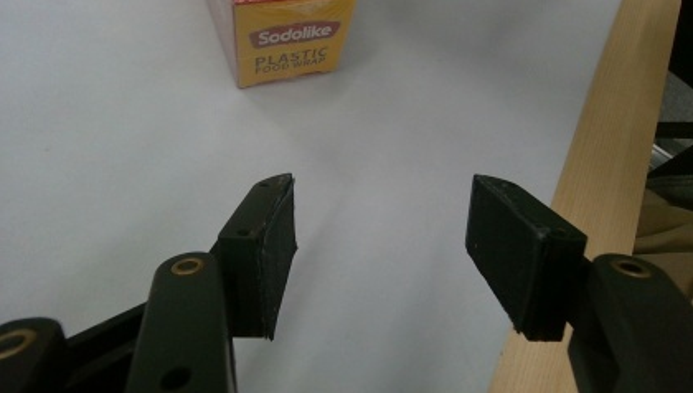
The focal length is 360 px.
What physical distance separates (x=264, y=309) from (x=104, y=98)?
0.144 m

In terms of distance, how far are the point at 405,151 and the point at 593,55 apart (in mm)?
171

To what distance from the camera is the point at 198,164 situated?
0.162 m

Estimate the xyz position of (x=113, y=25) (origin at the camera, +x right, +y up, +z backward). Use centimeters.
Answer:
(-11.4, 8.4, -17.4)

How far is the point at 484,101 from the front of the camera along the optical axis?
21.4cm

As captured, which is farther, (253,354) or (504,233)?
(253,354)

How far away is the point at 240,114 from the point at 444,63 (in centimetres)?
12.6

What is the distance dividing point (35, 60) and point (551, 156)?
0.270m

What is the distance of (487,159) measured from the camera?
0.661 feet

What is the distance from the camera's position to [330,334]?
0.152m

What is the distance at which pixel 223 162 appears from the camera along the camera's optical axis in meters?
0.165

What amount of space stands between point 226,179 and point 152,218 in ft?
0.114

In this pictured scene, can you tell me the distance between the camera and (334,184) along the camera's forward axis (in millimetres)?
175

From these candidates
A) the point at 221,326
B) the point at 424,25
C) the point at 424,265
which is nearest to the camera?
the point at 221,326

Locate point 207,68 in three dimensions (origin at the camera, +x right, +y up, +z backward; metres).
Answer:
(-0.070, 0.064, -0.179)

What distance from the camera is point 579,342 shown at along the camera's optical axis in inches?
2.72

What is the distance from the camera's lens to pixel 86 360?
6.1 cm

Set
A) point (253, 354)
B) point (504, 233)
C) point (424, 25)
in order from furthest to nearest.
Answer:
point (424, 25)
point (253, 354)
point (504, 233)

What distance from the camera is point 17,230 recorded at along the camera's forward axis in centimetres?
13.8

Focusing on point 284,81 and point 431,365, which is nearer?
point 431,365

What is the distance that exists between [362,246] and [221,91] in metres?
0.102

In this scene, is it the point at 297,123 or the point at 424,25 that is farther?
the point at 424,25

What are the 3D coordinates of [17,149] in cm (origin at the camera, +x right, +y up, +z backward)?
(-13.6, 1.9, -14.7)
